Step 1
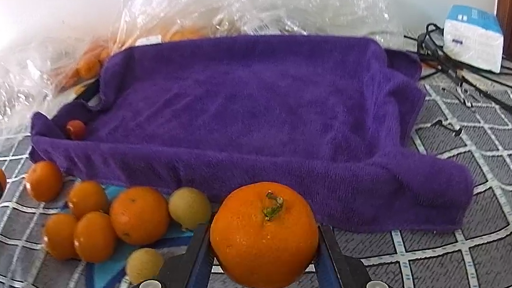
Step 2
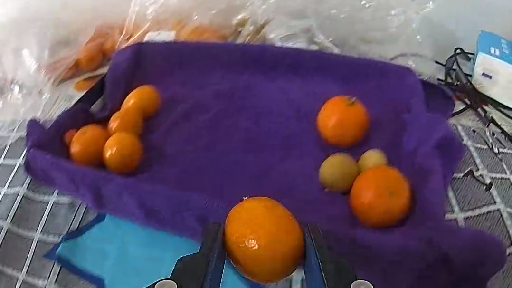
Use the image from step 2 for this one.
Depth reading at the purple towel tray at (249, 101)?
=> 28.5 cm
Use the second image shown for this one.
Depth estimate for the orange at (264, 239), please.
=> 10.3 cm
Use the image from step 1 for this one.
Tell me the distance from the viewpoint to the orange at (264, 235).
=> 9.6 cm
